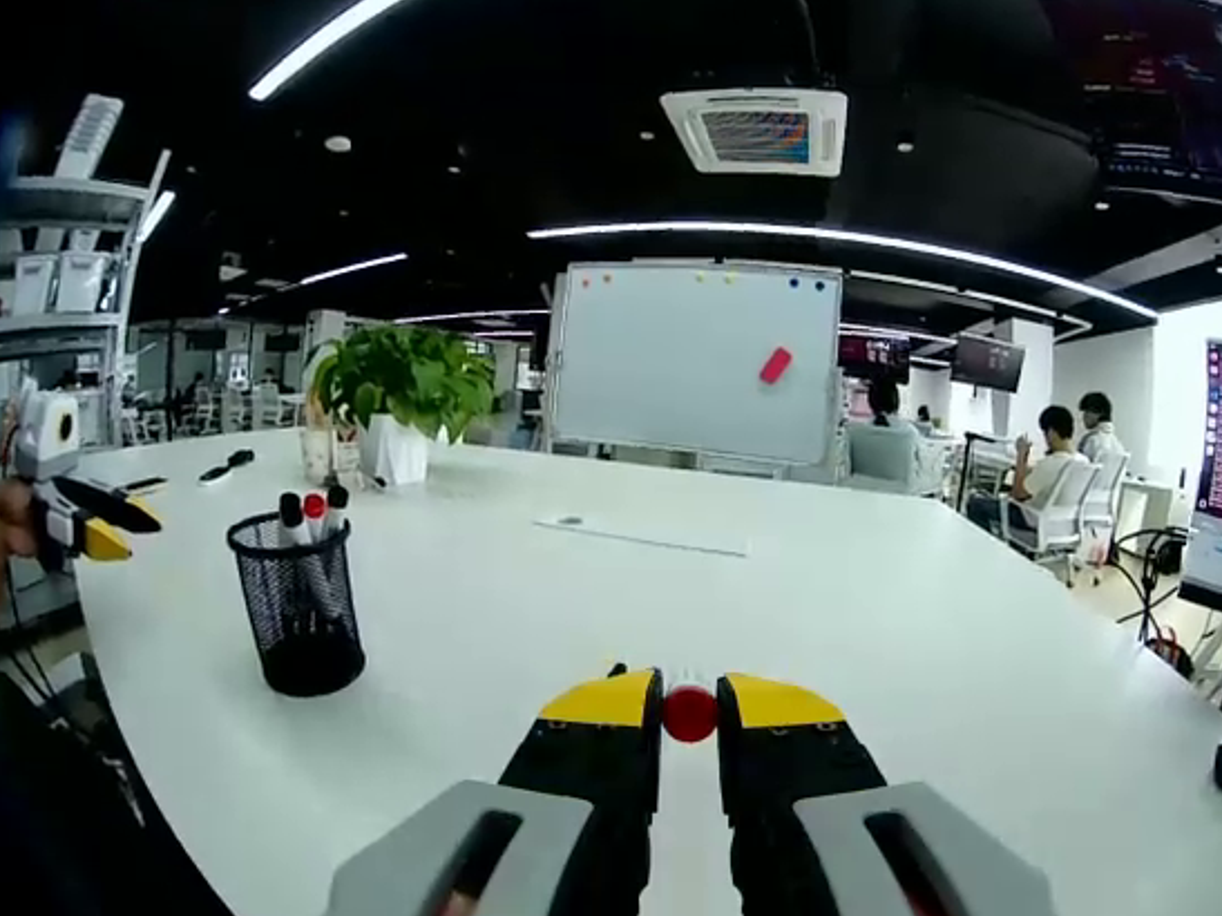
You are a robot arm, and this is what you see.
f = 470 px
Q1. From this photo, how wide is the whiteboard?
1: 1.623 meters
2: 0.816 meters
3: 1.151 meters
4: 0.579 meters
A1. 4

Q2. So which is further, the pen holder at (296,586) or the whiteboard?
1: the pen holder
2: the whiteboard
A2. 2

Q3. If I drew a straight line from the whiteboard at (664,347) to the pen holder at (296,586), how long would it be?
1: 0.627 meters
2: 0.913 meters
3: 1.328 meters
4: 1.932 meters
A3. 3

